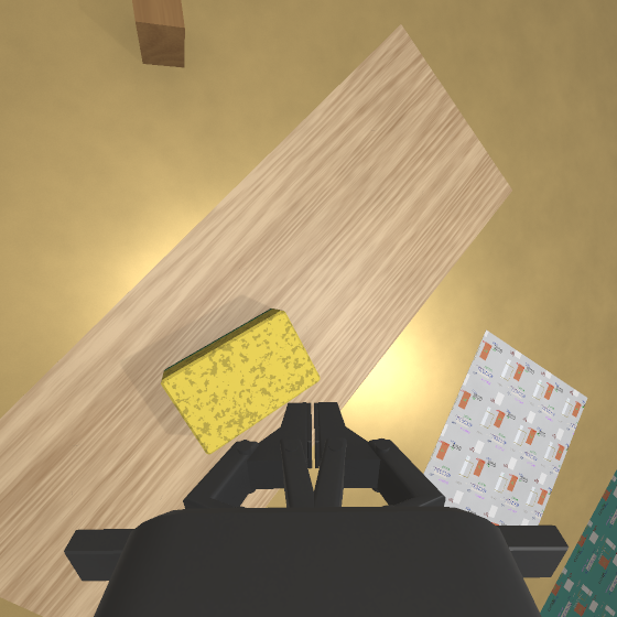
Quick one: lateral offset from the jaws to the block at (161,32)? A rough figure will do. 10 cm left
How far must the arm move sideways so the gripper is aligned with the sheet of paper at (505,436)? A rough figure will do. 24 cm right
I want to touch the spot at pixel (273,154). How should I move, in my own frame? A rough figure will do. 3 cm left, 8 cm up, 23 cm forward
With respect to the gripper, is the spot at pixel (490,85) located on the left or on the right? Right
Is the block at (161,32) still farther away than 40 cm along the line the tool tip is pointing? No
The block at (161,32): does the gripper go up or down in its camera picture to point straight at it? Up
